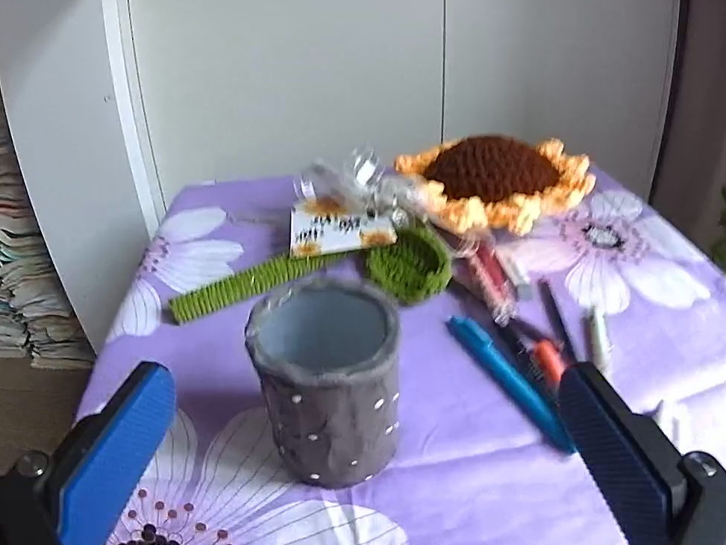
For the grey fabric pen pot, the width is six centimetres.
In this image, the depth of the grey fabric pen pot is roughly twenty-three centimetres.
